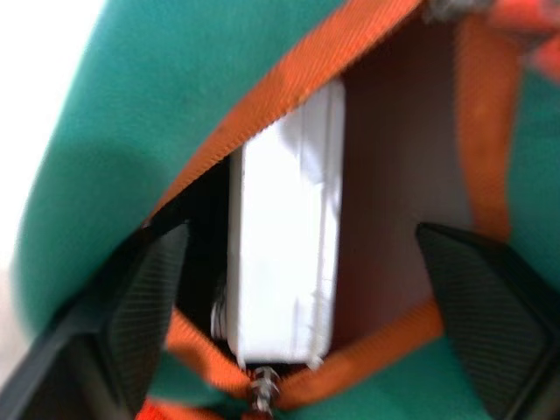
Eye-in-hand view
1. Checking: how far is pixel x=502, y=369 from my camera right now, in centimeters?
7 centimeters.
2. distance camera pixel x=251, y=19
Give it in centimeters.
6 centimeters.
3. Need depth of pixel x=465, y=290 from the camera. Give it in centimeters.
8 centimeters.
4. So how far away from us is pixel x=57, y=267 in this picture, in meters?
0.06 meters.
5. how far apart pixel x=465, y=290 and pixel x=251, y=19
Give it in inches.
3 inches.
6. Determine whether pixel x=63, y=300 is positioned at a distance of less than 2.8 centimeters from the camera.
No.
